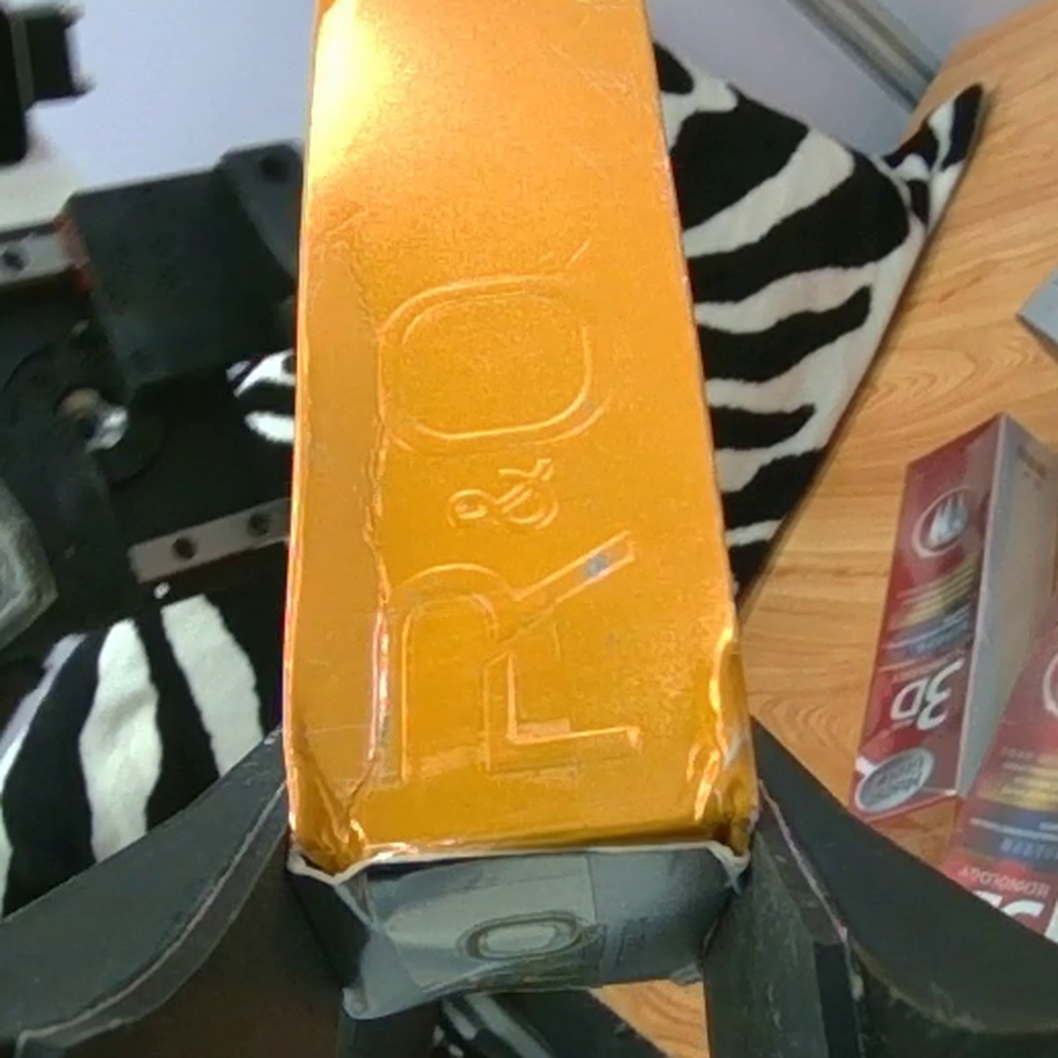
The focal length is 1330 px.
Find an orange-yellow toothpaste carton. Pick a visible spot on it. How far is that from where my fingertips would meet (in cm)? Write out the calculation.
Where the fingertips would meet: pixel (515, 747), depth ≈ 14.9 cm
Orange-yellow toothpaste carton: pixel (507, 415), depth ≈ 12.4 cm
Ahead = object depth − fingertip depth = 12.4 − 14.9 = -2.5 cm
Right of the fingertips ≈ -0.1 cm
Down from the fingertips ≈ -3.4 cm
Total distance = √(ahead² + right² + down²) = √((-2.5)² + (-0.1)² + (-3.4)²) = 4.2 cm
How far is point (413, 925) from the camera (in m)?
0.117
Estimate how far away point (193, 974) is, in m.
0.085
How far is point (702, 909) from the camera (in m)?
0.118
